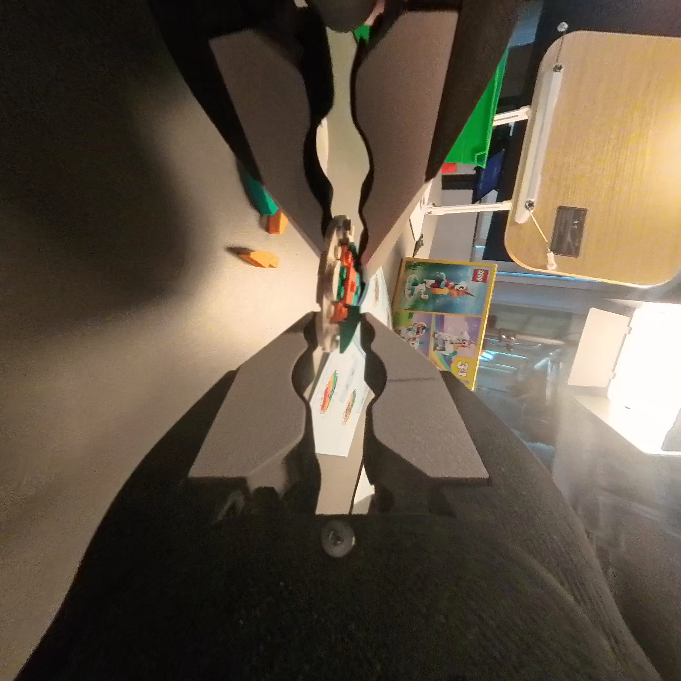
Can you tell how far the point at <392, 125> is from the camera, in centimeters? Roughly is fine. 9 cm
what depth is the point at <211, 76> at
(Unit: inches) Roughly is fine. 3 in
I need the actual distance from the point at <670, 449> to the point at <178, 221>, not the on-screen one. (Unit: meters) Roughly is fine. 0.62 m
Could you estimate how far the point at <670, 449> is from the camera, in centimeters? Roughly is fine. 39 cm
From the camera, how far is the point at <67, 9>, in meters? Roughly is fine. 0.08 m
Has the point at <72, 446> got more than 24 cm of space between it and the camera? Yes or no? no
